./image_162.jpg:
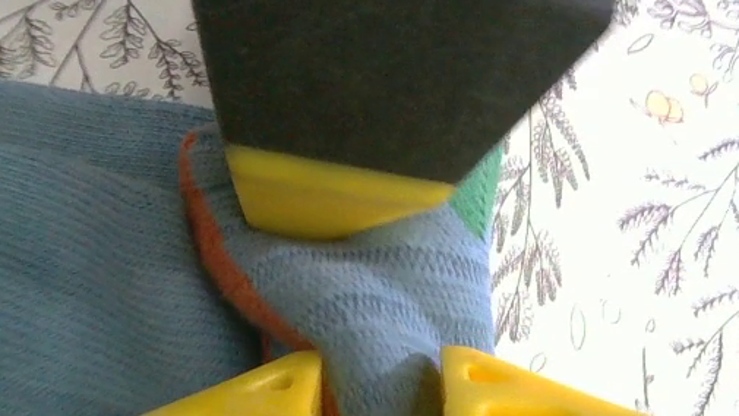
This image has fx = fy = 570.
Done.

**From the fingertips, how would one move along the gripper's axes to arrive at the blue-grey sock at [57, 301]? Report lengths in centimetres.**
Left by 6.3 centimeters / up by 0.1 centimeters / forward by 1.9 centimeters

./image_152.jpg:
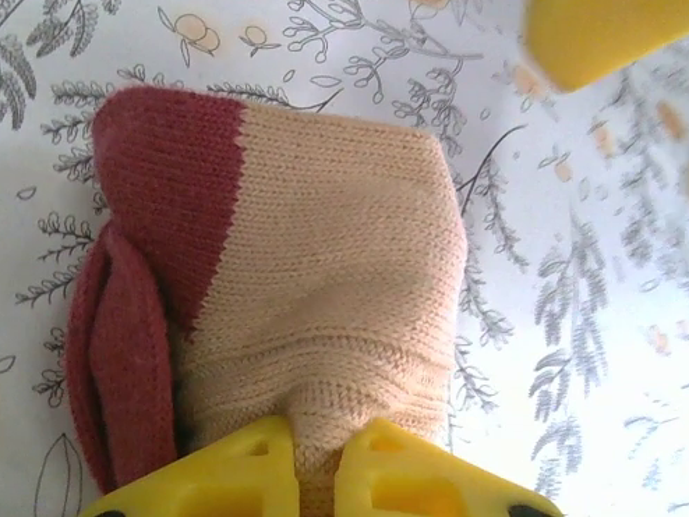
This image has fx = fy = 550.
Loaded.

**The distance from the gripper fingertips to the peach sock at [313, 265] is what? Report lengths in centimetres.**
About 3.2 centimeters

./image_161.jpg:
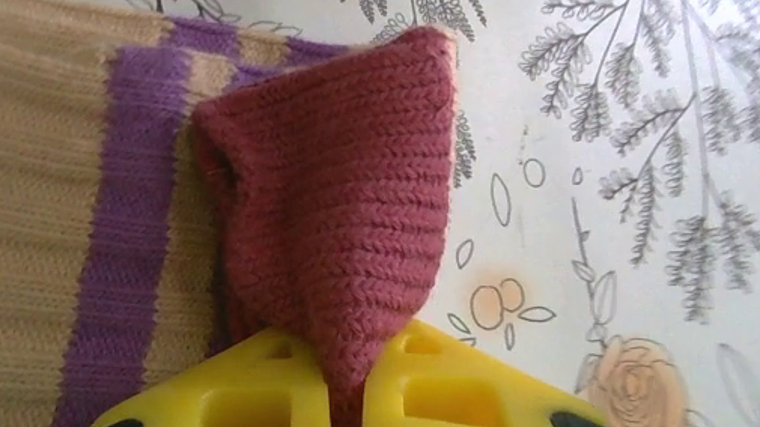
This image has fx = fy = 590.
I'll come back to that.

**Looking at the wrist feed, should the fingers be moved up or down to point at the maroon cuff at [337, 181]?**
Up

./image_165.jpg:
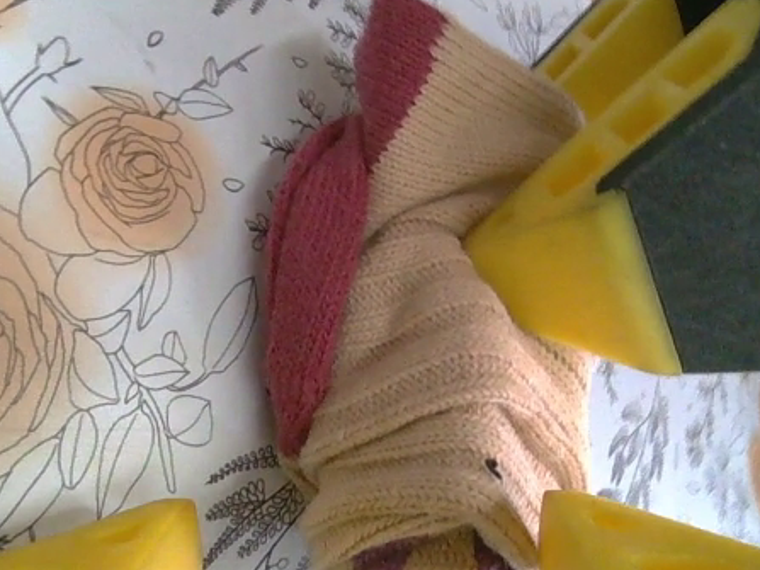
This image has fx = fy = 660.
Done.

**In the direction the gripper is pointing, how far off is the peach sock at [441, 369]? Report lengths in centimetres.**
About 1.9 centimeters

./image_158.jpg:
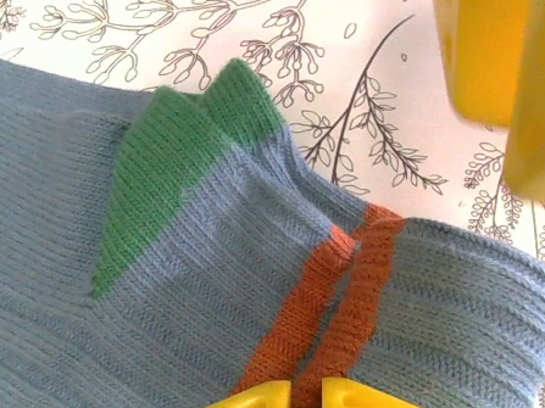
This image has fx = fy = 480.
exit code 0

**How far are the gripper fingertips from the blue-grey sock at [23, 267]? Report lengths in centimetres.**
About 7.6 centimeters

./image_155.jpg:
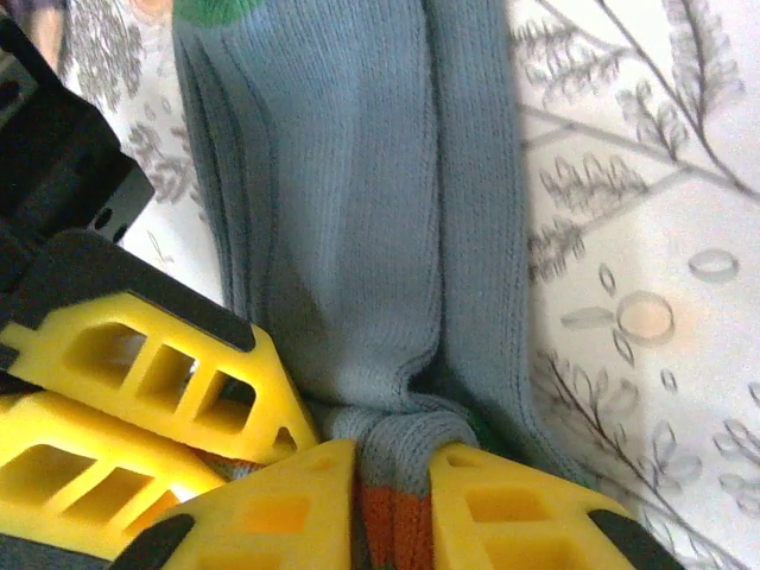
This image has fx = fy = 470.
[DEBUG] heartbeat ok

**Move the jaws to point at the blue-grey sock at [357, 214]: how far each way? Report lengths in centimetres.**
Left by 0.7 centimeters / up by 4.1 centimeters

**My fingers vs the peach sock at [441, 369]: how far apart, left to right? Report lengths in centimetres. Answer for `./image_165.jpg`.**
Right by 1.2 centimeters

